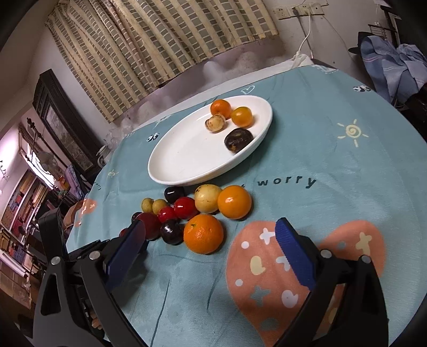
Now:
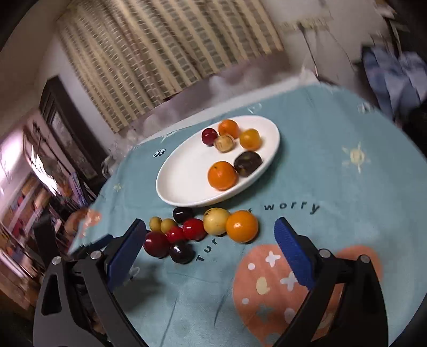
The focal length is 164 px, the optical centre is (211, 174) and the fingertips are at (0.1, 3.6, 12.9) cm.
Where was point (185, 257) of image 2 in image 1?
[176, 237]
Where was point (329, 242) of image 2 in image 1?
[327, 217]
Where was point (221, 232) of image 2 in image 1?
[213, 209]
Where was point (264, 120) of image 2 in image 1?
[256, 99]
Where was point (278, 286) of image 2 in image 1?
[274, 266]
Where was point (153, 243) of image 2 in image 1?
[145, 225]
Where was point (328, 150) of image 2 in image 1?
[323, 126]
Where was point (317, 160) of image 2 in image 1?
[312, 135]
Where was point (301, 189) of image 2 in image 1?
[296, 163]
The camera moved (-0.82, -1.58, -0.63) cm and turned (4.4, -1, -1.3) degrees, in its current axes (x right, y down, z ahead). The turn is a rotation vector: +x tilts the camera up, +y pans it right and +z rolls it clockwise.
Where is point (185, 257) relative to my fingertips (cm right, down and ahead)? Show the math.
Match in image 1: (176, 237)
Lens distortion: too large to triangulate
Estimated depth ≈ 18.9 cm
Right of the camera ≈ -3.4 cm
Down from the camera ≈ 10.6 cm
From the fingertips = (right, down, depth) − fingertips = (-3.4, 10.6, 18.9) − (0.1, 3.6, 12.9) = (-3.5, 7.0, 6.0) cm
Would closing now pinch that exact spot? no
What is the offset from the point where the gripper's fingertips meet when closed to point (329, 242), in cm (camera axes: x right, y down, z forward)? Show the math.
Match in image 1: (327, 217)
Lens distortion: too large to triangulate
Estimated depth ≈ 12.1 cm
Right of the camera ≈ 11.7 cm
Down from the camera ≈ 6.7 cm
From the fingertips = (right, down, depth) − fingertips = (11.7, 6.7, 12.1) − (0.1, 3.6, 12.9) = (11.6, 3.1, -0.8) cm
Would closing now pinch that exact spot? no
